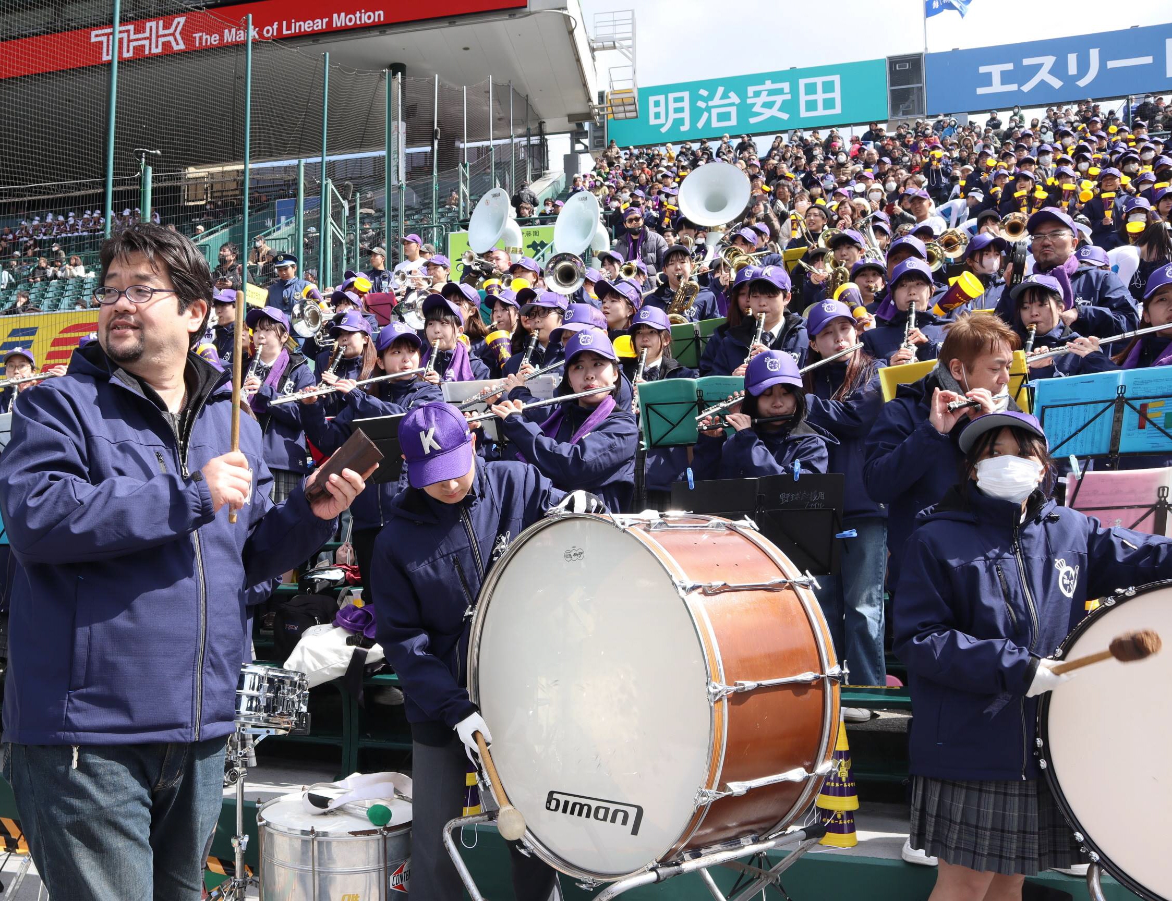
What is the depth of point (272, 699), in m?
3.553
